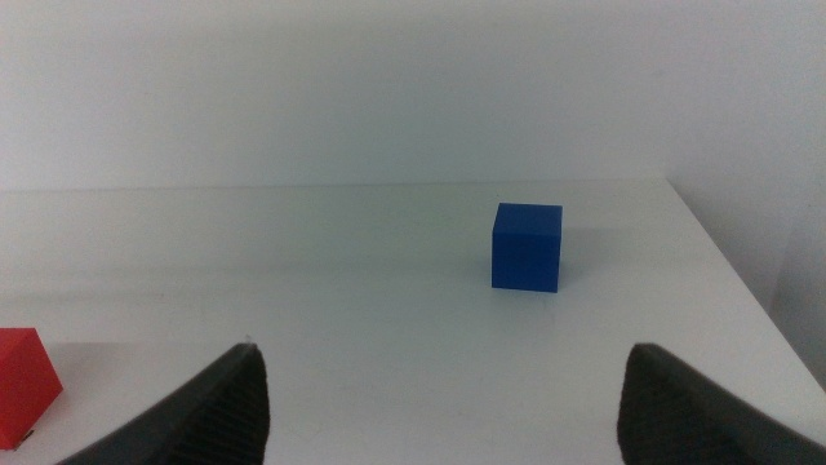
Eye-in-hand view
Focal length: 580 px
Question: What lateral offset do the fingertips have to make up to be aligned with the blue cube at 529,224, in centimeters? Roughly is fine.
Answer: 8 cm to the right

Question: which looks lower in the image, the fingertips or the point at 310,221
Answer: the fingertips

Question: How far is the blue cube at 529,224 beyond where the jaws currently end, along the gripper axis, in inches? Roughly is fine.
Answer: 12 in

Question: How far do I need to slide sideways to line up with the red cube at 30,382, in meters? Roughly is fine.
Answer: 0.23 m to the left

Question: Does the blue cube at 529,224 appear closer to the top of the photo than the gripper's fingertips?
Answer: yes

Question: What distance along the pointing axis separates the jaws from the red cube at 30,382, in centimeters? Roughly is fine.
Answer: 19 cm

